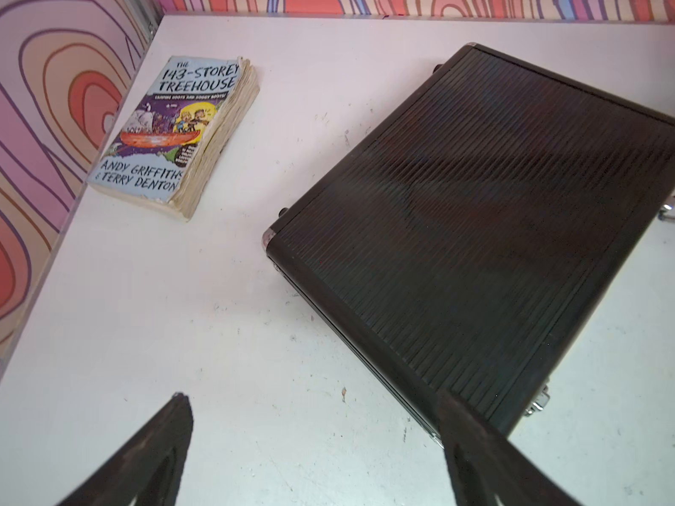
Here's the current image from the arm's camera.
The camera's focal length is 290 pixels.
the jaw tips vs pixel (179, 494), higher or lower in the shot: higher
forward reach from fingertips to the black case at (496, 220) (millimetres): 142
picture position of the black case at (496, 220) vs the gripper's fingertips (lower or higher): higher
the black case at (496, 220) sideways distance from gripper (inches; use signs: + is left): -5.6
